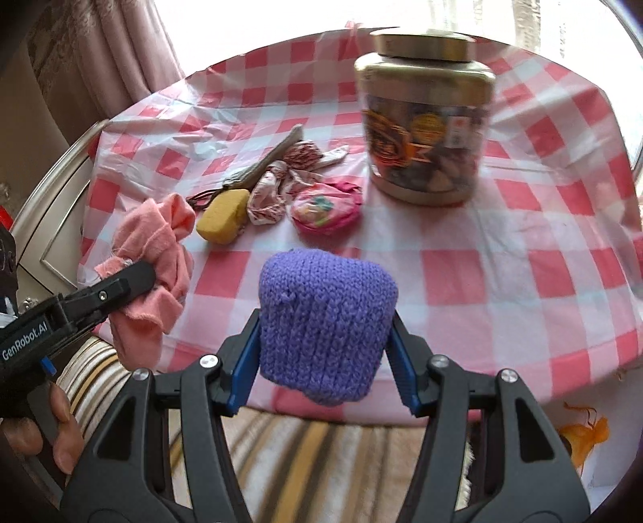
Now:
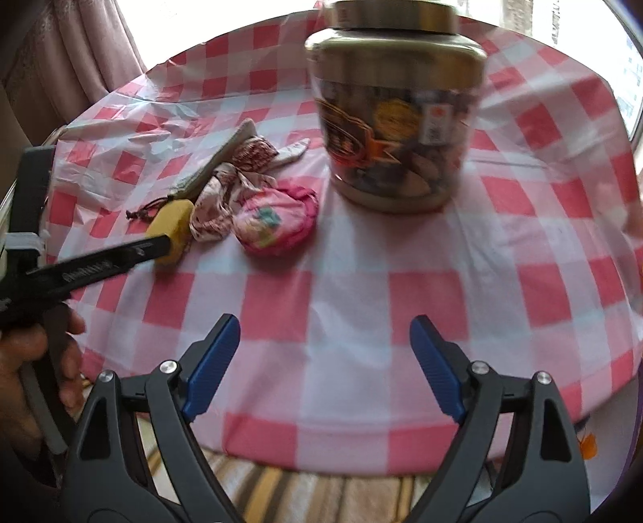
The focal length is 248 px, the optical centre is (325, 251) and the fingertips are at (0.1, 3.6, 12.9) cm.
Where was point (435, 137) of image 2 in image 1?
[457, 142]
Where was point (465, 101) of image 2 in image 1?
[479, 114]
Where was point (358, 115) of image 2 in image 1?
[398, 123]
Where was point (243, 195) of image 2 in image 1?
[295, 187]
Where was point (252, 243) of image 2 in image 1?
[309, 223]
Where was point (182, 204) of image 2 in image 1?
[239, 192]
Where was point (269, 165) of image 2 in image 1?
[315, 165]
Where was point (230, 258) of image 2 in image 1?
[284, 238]
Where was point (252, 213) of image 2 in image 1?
[307, 200]
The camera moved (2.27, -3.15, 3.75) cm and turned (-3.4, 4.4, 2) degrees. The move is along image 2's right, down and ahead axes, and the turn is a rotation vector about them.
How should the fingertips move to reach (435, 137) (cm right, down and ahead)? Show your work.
Same point in image 1: (457, 142)
Lens distortion: too large to triangulate
Depth: about 14.0 cm
Right of the camera: about 7.3 cm
Down from the camera: about -7.6 cm
From the fingertips = (right, down, depth) - fingertips = (7.3, -7.6, 14.0) - (0.1, 3.6, 12.9) = (7.2, -11.2, 1.1) cm
Between the fingers? no
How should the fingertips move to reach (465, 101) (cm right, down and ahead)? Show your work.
Same point in image 1: (479, 114)
Lens distortion: too large to triangulate
Depth: about 12.1 cm
Right of the camera: about 9.2 cm
Down from the camera: about -9.9 cm
From the fingertips = (right, down, depth) - fingertips = (9.2, -9.9, 12.1) - (0.1, 3.6, 12.9) = (9.1, -13.5, -0.8) cm
Between the fingers? no
